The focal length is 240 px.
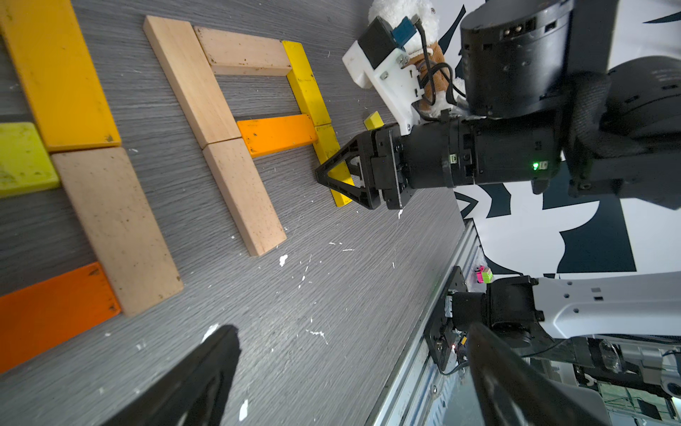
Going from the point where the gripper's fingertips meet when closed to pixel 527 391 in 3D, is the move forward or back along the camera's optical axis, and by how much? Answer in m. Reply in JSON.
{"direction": "back", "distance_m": 0.032}

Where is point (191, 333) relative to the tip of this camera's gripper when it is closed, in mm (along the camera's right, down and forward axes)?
(-105, 31, 65)

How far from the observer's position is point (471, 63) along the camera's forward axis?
14.9 cm

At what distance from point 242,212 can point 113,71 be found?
0.12 metres

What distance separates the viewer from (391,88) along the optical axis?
21.2 cm

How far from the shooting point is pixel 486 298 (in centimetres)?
39.7

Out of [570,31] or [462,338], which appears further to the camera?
[462,338]

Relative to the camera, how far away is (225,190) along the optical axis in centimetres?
18.7

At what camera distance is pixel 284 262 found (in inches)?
8.80

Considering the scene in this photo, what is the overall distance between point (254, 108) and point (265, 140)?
0.04 m

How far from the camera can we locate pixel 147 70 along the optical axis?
0.563 feet

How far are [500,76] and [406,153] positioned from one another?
8.3cm

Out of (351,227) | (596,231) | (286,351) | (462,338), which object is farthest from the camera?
(596,231)

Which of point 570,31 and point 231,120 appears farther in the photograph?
point 231,120

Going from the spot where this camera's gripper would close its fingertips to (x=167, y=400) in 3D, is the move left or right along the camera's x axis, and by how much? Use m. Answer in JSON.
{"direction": "left", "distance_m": 0.047}

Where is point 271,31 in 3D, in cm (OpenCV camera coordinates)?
(-8.5, -18.5, 26.9)

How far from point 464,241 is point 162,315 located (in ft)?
2.01

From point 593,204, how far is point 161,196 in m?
0.77

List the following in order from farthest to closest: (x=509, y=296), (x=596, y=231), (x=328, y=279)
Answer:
1. (x=596, y=231)
2. (x=509, y=296)
3. (x=328, y=279)

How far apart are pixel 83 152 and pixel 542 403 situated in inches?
8.56

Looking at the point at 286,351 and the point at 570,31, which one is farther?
the point at 286,351

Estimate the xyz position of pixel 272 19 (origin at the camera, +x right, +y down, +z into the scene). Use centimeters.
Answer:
(-8.5, -20.1, 27.4)

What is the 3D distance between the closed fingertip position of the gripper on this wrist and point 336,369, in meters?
0.18

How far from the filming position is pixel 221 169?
0.599 feet

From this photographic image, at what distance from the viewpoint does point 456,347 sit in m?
0.42

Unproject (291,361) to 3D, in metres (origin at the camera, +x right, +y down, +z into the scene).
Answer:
(-0.048, 0.129, 0.209)

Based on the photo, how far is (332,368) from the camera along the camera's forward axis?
9.43 inches
